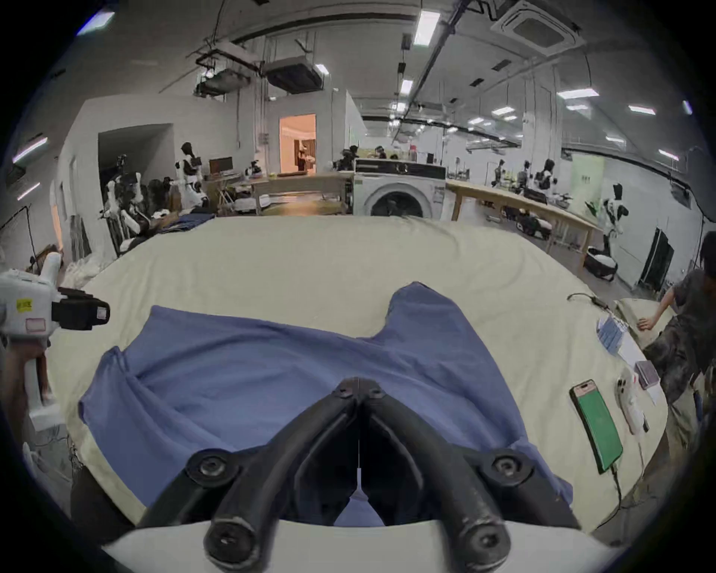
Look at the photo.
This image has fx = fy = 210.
Next: depth of the spot at pixel x=235, y=165 minus depth of the spot at pixel x=301, y=177. Use a full sentence.
Answer: Behind the spot at pixel x=301, y=177, at a greater camera distance, sits the spot at pixel x=235, y=165, by 3409 millimeters.
Give the depth of the spot at pixel x=288, y=374 relative to the camera. Use a full sentence.
Answer: The spot at pixel x=288, y=374 has a depth from the camera of 239 millimeters.
How far is it from the spot at pixel x=419, y=230 over to the spot at pixel x=301, y=177? Use a full sentence.
Answer: The straight-line distance between the spot at pixel x=419, y=230 and the spot at pixel x=301, y=177 is 987 millimeters.
Where along the depth axis is the spot at pixel x=409, y=343, counting from the camera? Use a full sentence.
Answer: Looking through the camera, the spot at pixel x=409, y=343 is about 280 millimeters away.
So how far away from us is the spot at pixel x=419, y=230 in this picture? Use a full sentence.
Answer: The distance between the lens and the spot at pixel x=419, y=230 is 758 millimeters.
what's the real distance the spot at pixel x=242, y=263 to the spot at pixel x=288, y=374
Use a full sentence.
Answer: The vector from the spot at pixel x=242, y=263 to the spot at pixel x=288, y=374 has a length of 388 millimeters.
Tell me the distance between the spot at pixel x=409, y=343 and the spot at pixel x=235, y=165. Use a full sentence.
Answer: The spot at pixel x=235, y=165 lies at a distance from the spot at pixel x=409, y=343 of about 6671 millimeters.
For the spot at pixel x=236, y=195 and the spot at pixel x=242, y=263, which is farther from the camera? Use a full sentence.
Answer: Between the spot at pixel x=236, y=195 and the spot at pixel x=242, y=263, the greater distance from the camera belongs to the spot at pixel x=236, y=195.
